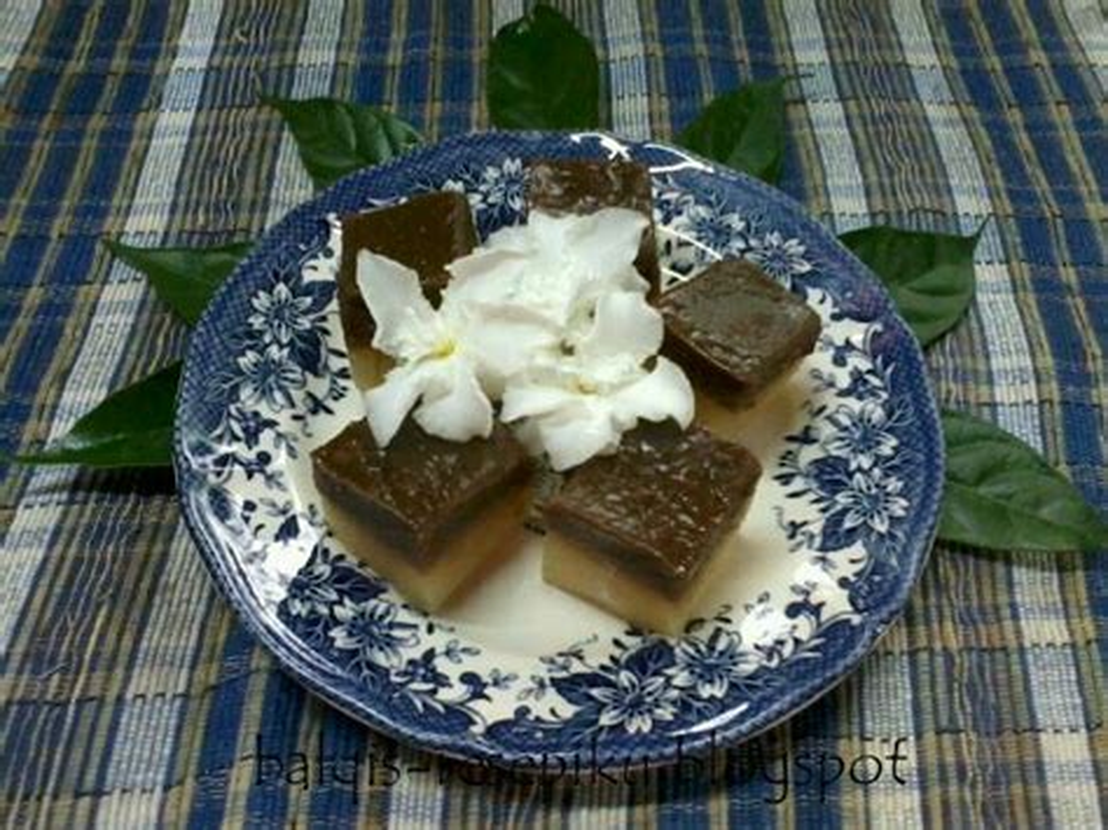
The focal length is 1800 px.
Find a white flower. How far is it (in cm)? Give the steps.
Pixel: (440, 351)
Opposite edges: (358, 272), (492, 405)
Span in the image = sqrt((492 - 358)^2 + (405 - 272)^2) = 189 px
Actual span: about 4.9 cm
Distance = focal length * actual span / span in the image = 1800 * 4.9 / 189 = 46.7 cm
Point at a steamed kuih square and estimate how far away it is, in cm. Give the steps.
Pixel: (424, 506)
Opposite edges: (319, 489), (522, 520)
Span in the image = sqrt((522 - 319)^2 + (520 - 489)^2) = 205 px
Actual span: about 5.2 cm
Distance = focal length * actual span / span in the image = 1800 * 5.2 / 205 = 45.7 cm
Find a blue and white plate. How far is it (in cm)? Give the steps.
Pixel: (527, 625)
Opposite edges: (176, 464), (933, 513)
Span in the image = sqrt((933 - 176)^2 + (513 - 464)^2) = 759 px
Actual span: about 19.8 cm
Distance = focal length * actual span / span in the image = 1800 * 19.8 / 759 = 47.0 cm
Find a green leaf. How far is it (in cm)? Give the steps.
Pixel: (122, 429)
Opposite edges: (19, 461), (176, 398)
Span in the image = sqrt((176 - 19)^2 + (461 - 398)^2) = 169 px
Actual span: about 4.7 cm
Distance = focal length * actual span / span in the image = 1800 * 4.7 / 169 = 50.1 cm
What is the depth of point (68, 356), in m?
0.54
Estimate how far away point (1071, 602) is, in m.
0.49
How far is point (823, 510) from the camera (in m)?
0.48
